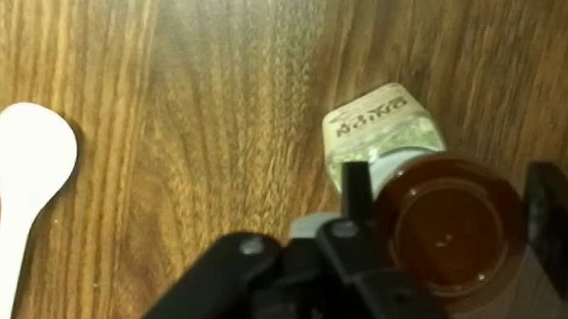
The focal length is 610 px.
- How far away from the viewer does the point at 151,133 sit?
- 29.4 centimeters
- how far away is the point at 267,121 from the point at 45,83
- 10.3 centimeters
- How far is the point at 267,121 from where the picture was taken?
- 29.0 centimeters
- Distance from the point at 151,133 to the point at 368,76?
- 10.6 centimeters
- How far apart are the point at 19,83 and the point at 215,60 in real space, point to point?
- 9.0 centimeters
